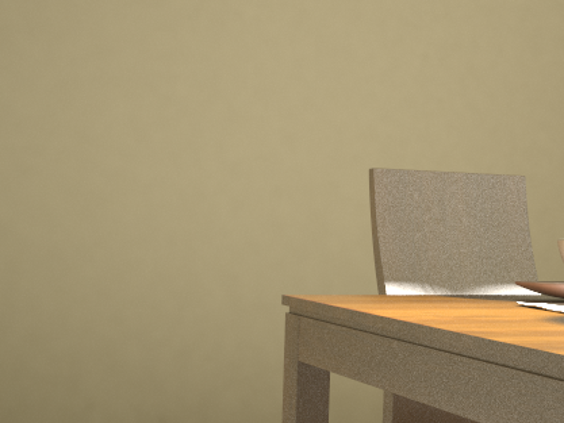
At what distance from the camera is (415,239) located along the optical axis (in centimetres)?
228

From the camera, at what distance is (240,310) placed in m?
4.75

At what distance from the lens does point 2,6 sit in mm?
4409

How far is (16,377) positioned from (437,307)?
115 inches

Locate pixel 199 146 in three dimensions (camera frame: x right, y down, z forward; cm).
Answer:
(-32, -25, 468)

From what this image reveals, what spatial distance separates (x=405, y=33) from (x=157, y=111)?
1.11m

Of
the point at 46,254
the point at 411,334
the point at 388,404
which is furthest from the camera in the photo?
the point at 46,254

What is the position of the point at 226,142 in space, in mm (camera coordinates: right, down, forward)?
(-214, -269, 4717)

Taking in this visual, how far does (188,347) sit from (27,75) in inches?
46.9

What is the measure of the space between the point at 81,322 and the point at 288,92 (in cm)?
121

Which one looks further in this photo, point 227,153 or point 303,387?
point 227,153

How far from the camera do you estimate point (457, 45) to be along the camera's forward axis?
508cm

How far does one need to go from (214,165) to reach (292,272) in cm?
54

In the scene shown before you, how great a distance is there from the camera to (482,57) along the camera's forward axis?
512 cm

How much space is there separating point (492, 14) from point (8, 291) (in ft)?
7.63

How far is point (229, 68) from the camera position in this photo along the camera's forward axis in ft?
15.5

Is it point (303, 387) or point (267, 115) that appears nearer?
point (303, 387)

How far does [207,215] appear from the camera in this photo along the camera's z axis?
4.69 m

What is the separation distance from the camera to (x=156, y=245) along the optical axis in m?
4.62

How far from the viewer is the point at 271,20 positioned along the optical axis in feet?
15.7

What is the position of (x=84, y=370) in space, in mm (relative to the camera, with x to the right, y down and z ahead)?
(-734, 596, 4531)

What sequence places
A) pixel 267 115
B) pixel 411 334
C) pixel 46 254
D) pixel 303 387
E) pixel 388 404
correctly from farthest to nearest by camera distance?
pixel 267 115, pixel 46 254, pixel 388 404, pixel 303 387, pixel 411 334
